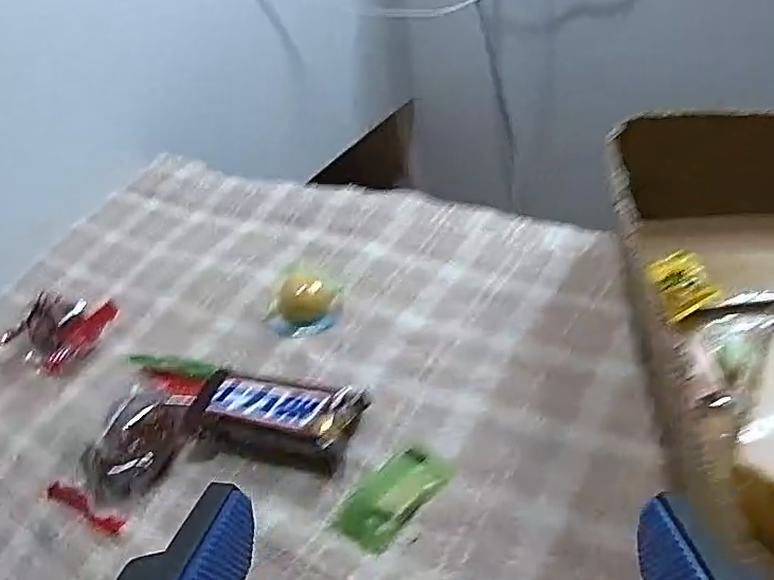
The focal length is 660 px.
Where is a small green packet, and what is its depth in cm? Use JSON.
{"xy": [393, 495], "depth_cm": 23.2}
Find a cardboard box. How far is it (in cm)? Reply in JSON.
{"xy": [754, 166], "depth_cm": 31.4}
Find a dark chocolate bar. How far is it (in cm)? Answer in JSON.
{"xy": [276, 405], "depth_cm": 25.1}
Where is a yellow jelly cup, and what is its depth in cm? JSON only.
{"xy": [303, 293], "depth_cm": 31.0}
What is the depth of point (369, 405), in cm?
27.1
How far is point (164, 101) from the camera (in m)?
0.494
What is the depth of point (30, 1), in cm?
35.4
